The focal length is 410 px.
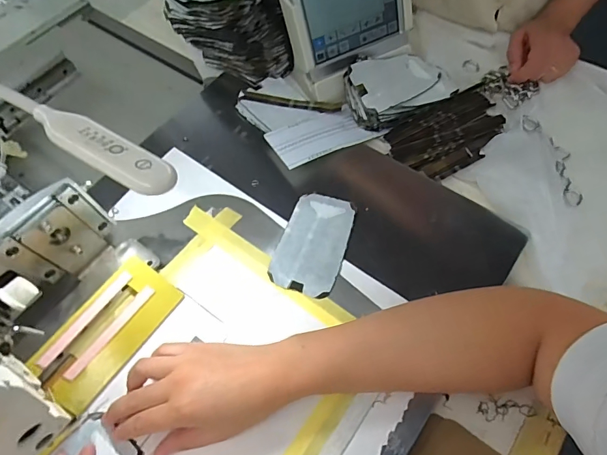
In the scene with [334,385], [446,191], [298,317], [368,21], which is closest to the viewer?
[334,385]

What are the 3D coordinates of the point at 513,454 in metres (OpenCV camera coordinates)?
(0.189, 0.203, 0.357)

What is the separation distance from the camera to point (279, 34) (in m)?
0.551

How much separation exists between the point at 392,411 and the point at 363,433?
3.2 centimetres

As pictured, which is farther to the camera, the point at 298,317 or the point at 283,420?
the point at 298,317

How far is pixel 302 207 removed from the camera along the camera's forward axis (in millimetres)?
470

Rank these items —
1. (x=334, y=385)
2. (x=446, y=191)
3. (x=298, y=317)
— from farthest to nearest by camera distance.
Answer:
(x=446, y=191) > (x=298, y=317) > (x=334, y=385)

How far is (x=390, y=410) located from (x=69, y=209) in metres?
0.345

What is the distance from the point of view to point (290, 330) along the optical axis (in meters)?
0.407

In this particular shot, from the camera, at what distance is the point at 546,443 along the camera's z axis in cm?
35.7

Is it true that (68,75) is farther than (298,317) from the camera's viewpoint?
Yes

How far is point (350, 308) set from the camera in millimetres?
411

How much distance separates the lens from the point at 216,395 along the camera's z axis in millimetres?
339

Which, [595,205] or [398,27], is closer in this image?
[595,205]

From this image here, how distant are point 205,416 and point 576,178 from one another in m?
0.475

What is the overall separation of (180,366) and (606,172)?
1.684 ft

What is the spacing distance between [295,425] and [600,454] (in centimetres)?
23.2

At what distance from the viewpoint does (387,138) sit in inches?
20.07

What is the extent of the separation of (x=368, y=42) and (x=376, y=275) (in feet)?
1.013

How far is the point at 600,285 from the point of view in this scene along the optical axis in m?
0.416

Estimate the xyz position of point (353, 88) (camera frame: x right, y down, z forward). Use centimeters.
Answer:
(6.1, -17.1, 50.1)

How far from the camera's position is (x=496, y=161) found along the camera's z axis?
46.4 centimetres

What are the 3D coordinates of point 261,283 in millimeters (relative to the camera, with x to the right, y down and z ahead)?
(-44, 58, 430)
